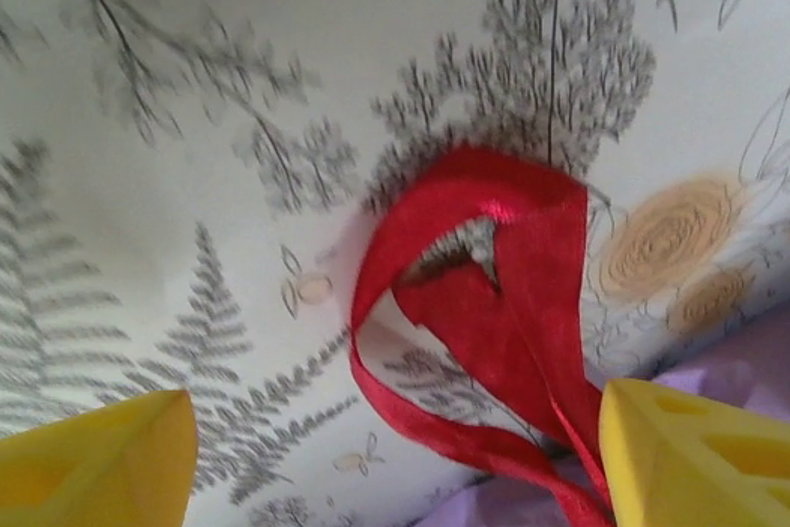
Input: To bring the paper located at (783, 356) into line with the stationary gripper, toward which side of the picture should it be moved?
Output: left
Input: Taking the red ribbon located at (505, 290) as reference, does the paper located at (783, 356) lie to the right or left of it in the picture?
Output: right
